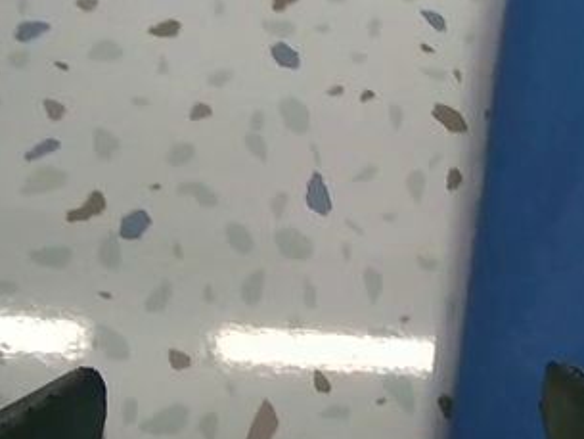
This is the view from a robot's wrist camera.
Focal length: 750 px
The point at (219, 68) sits 15.0 inches from the camera.
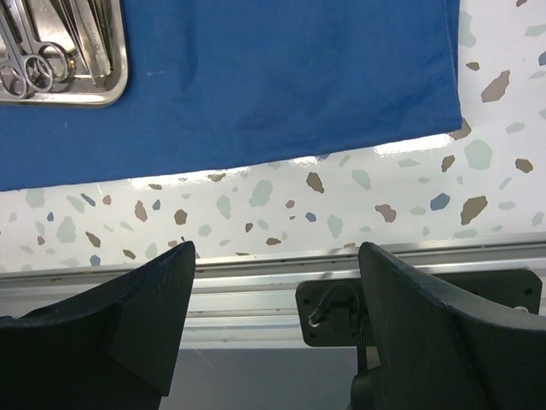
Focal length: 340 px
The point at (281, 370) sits 14.1 inches from the camera.
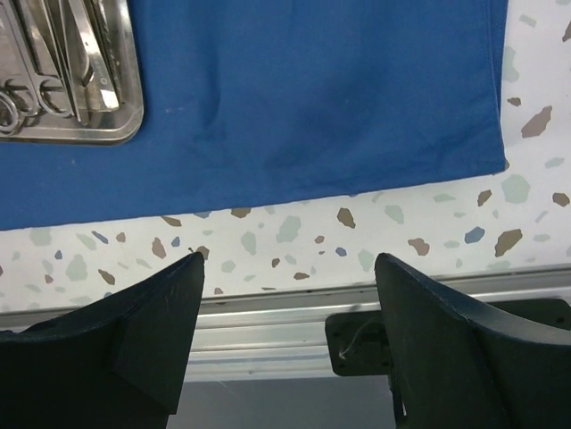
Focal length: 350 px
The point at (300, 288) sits 12.2 inches from the camera.
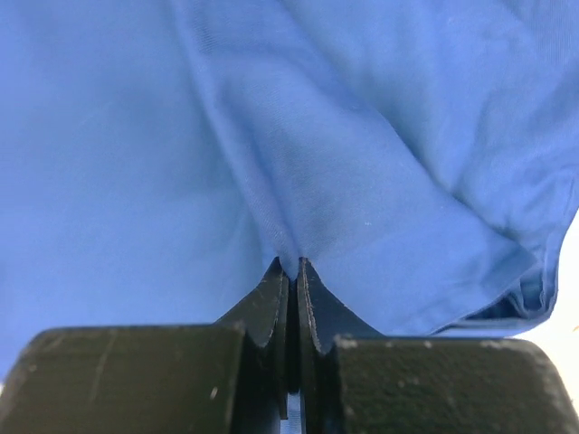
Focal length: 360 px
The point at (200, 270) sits 7.8 inches from the camera.
